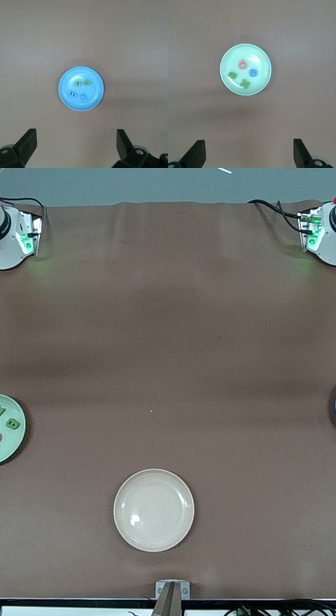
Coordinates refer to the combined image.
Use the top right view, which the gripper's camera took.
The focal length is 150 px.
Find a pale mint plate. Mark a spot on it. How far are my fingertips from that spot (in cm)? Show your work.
Where the fingertips would meet: pixel (249, 141), depth ~ 16.4 cm
Pale mint plate: pixel (260, 58), depth ~ 58.6 cm
Ahead = object depth - fingertip depth = 58.6 - 16.4 = 42.2 cm
Right of the fingertips ~ 1.7 cm
Down from the fingertips ~ -17.5 cm
Distance = sqrt(ahead**2 + right**2 + down**2) = sqrt(42.2**2 + 1.7**2 + (-17.5)**2) = 45.7 cm
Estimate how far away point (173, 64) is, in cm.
60.2
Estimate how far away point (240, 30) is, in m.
0.58
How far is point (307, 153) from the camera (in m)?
0.12
